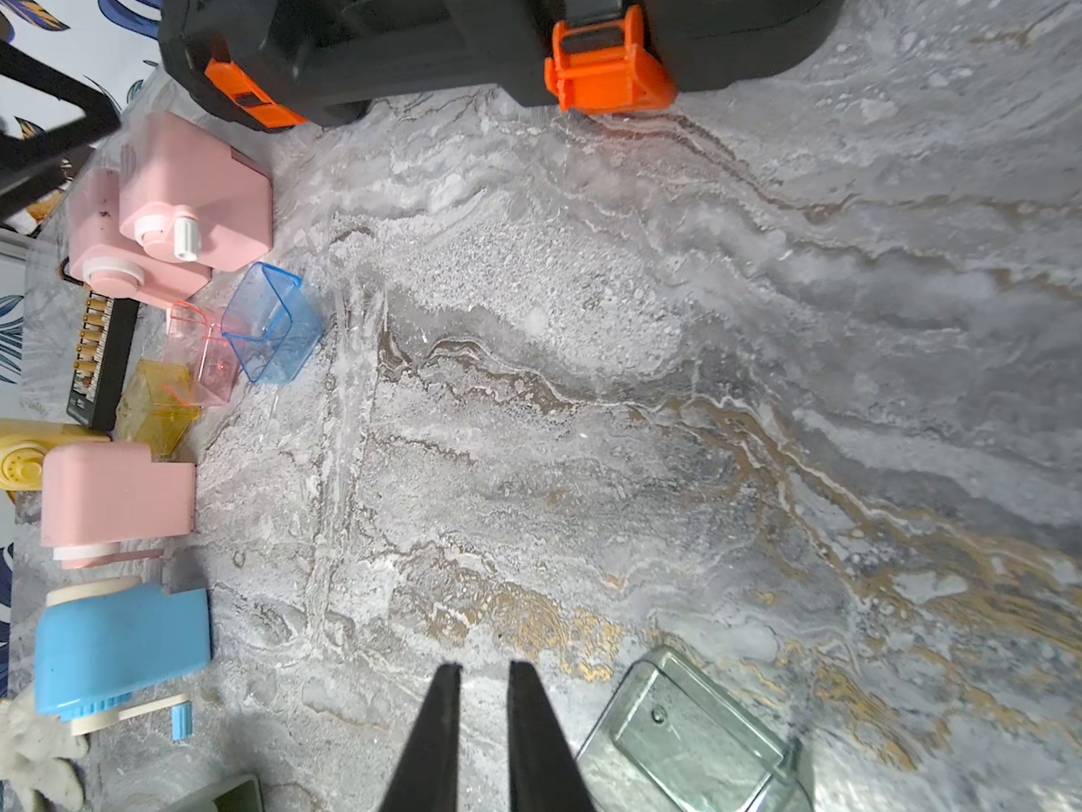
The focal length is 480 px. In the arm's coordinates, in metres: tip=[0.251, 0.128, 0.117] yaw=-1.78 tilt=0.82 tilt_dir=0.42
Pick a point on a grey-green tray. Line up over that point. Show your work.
Grey-green tray: at (693, 748)
Going straight down, the gripper lands at: (643, 602)
Gap right in the image ≈ 0.015 m
Gap up in the image ≈ -0.046 m
Image right, in the arm's axes = (cos(yaw), sin(yaw)) = (cos(-1.78), sin(-1.78)) = (-0.208, -0.978)
Image up, in the arm's axes = (-sin(yaw), cos(yaw)) = (0.978, -0.208)
Move = gap right * image right + gap up * image up = 0.015 * (-0.208, -0.978) + (-0.046) * (0.978, -0.208) = (-0.048, -0.005) m
New position = tip + move = (0.251, 0.128) + (-0.048, -0.005) = (0.203, 0.123) m
Distance to move = sqrt((-0.048)^2 + (-0.005)^2) = 0.048 m
Already lined up (within 0.02 m)? 0.048 >= 0.02, so no
